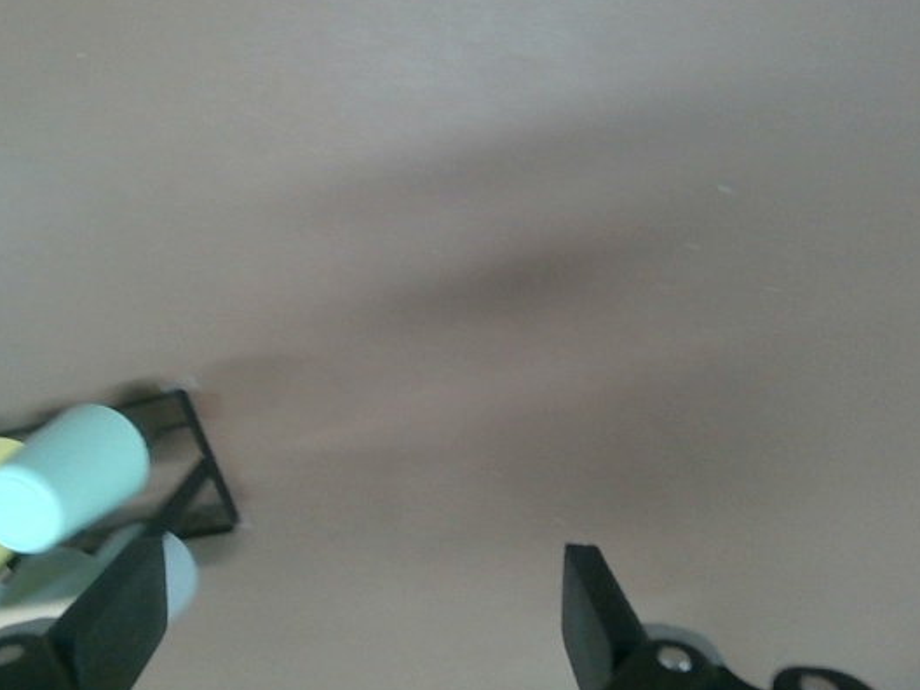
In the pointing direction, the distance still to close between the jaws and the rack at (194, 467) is 0.359 m.
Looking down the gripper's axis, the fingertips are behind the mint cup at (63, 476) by 0.236 m.
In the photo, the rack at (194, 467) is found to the left of the gripper.
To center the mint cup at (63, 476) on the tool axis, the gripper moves 0.199 m to the left and 0.066 m down.
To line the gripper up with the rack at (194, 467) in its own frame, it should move 0.161 m to the left and 0.105 m down.
